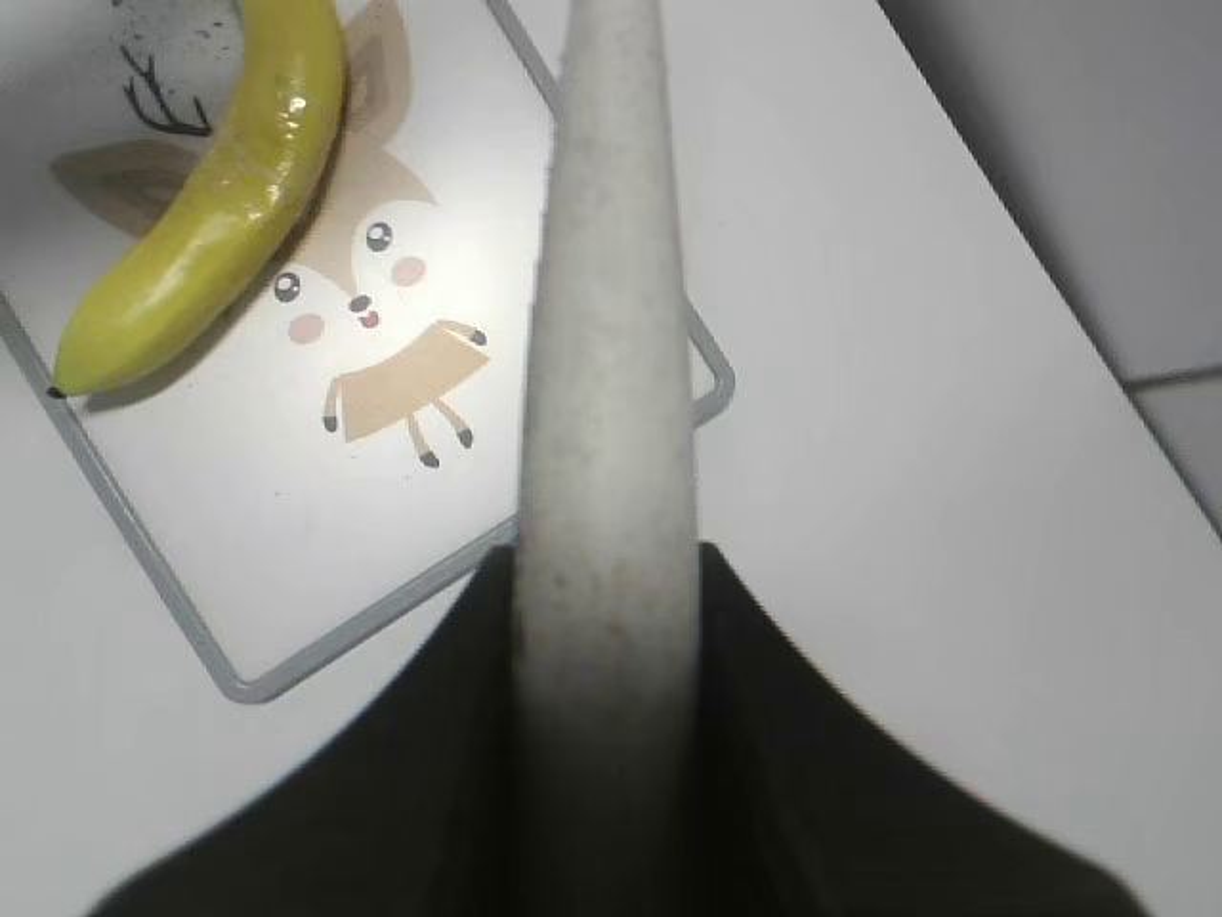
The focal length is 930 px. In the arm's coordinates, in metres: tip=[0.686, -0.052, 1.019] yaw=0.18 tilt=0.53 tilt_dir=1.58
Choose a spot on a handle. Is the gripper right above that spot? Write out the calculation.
Handle: at (602, 383)
Spot straight below the gripper: (605, 619)
Offset right in the picture ≈ -0.004 m
Offset up in the picture ≈ 0.026 m
Picture right, in the arm's axes = (cos(yaw), sin(yaw)) = (cos(0.18), sin(0.18)) = (0.984, 0.179)
Picture up, in the arm's axes = (-sin(yaw), cos(yaw)) = (-0.179, 0.984)
Move = offset right * picture right + offset up * picture up = -0.004 * (0.984, 0.179) + 0.026 * (-0.179, 0.984) = (-0.009, 0.025) m
Goal = tip + move = (0.686, -0.052) + (-0.009, 0.025) = (0.677, -0.027) m
Length of the move = sqrt((-0.009)^2 + 0.025^2) = 0.027 m
Lined up (within 0.02 m)? 0.027 >= 0.02, so no
